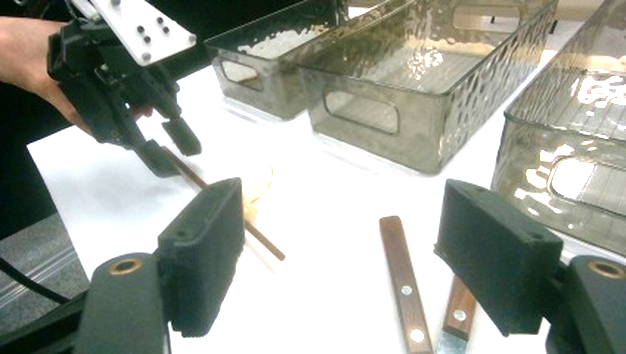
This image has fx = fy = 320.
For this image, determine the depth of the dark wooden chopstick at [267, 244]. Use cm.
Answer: ~23.3 centimeters
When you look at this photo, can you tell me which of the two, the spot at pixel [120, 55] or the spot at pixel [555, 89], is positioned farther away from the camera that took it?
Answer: the spot at pixel [555, 89]
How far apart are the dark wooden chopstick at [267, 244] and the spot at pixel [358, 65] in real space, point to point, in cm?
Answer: ~24.8 centimeters
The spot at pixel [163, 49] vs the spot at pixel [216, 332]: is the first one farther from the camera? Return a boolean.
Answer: true
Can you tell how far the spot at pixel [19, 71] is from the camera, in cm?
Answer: ~24.4 centimeters
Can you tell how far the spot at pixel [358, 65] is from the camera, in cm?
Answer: ~37.9 centimeters
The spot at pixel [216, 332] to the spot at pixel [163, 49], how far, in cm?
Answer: ~20.9 centimeters
